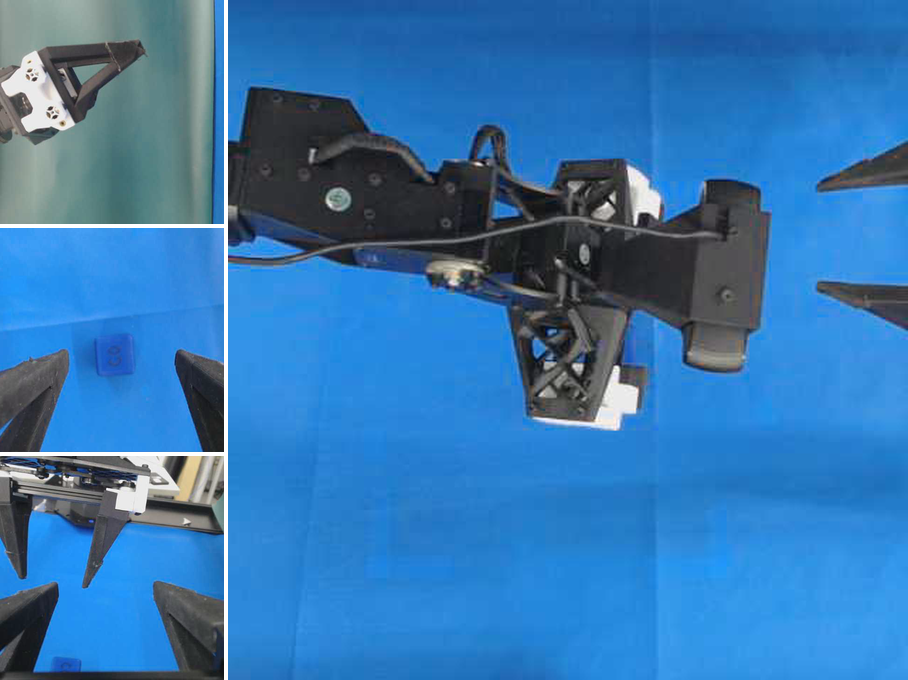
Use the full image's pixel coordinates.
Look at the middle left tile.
Input: would the blue block at x=114, y=355 be more than 5.1 centimeters across
Output: Nope
